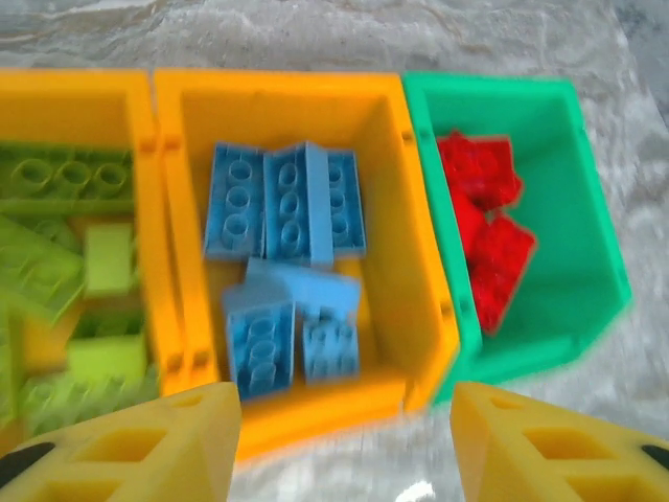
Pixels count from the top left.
the surface at (518, 188)/the surface at (298, 362) farther from lens: the surface at (518, 188)
the surface at (461, 111)/the surface at (159, 250) farther from lens: the surface at (461, 111)
the green bin at (585, 210)/the surface at (171, 409) farther from lens: the green bin at (585, 210)
sensor-to-surface at (328, 56) distance: 0.291 metres
